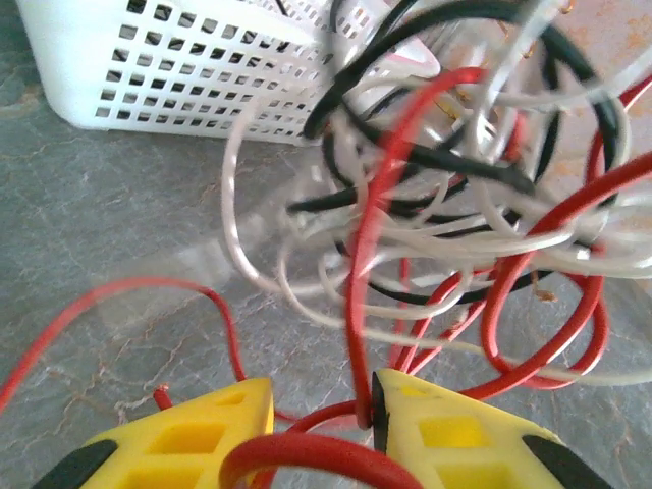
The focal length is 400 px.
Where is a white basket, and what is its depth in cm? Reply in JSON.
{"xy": [173, 66], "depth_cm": 19.3}
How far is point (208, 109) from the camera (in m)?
0.235
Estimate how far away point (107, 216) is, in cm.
19.7
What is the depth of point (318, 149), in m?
0.338
